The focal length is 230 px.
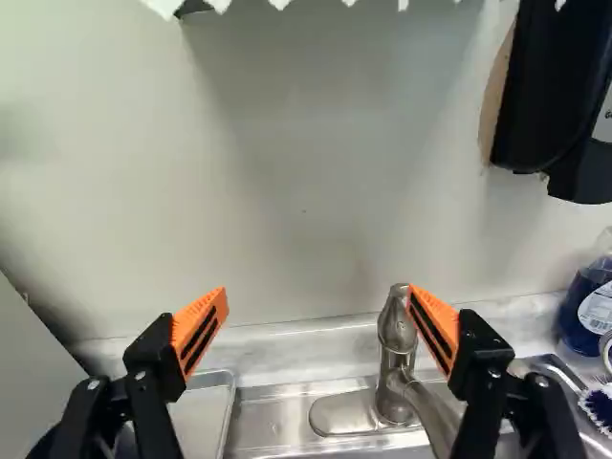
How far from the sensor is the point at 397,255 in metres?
0.358

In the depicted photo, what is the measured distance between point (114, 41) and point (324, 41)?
21.7 centimetres

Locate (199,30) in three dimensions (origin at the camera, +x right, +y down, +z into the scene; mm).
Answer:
(-116, -209, 225)

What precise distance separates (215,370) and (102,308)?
222 mm

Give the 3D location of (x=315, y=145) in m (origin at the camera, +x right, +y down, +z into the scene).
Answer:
(0.001, -0.113, 0.280)

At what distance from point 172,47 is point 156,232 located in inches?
8.94

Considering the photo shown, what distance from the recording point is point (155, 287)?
370 millimetres

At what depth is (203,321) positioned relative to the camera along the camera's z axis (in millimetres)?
144

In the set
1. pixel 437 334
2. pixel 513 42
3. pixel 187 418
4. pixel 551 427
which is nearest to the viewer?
pixel 551 427

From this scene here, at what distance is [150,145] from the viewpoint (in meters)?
0.273

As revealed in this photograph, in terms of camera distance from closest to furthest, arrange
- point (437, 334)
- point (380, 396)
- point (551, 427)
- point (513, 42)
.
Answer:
1. point (551, 427)
2. point (437, 334)
3. point (513, 42)
4. point (380, 396)

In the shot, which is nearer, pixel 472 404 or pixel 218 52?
pixel 472 404

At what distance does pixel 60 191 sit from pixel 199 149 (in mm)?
202

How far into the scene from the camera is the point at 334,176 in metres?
0.297

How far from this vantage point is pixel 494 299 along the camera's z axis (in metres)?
0.404

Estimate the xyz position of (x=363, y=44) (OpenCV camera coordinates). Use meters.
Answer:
(0.051, -0.201, 0.234)

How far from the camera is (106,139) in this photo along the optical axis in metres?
0.268

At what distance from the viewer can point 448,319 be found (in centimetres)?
13.4

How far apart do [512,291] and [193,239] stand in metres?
0.540

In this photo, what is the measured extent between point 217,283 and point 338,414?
11.06 inches

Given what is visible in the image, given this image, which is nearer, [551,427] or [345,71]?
[551,427]

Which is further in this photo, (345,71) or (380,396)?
(380,396)

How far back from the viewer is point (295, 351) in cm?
40.8
